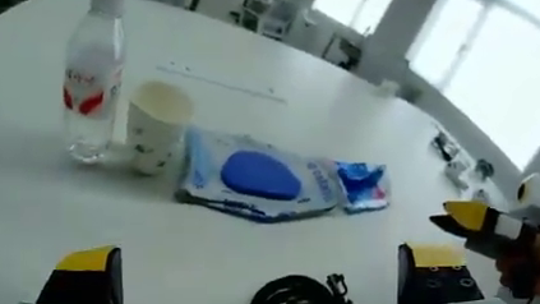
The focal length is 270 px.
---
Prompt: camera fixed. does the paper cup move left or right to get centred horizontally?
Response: Right

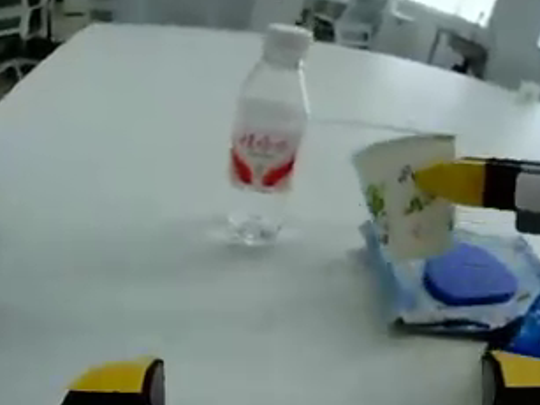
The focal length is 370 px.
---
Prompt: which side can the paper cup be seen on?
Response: Right

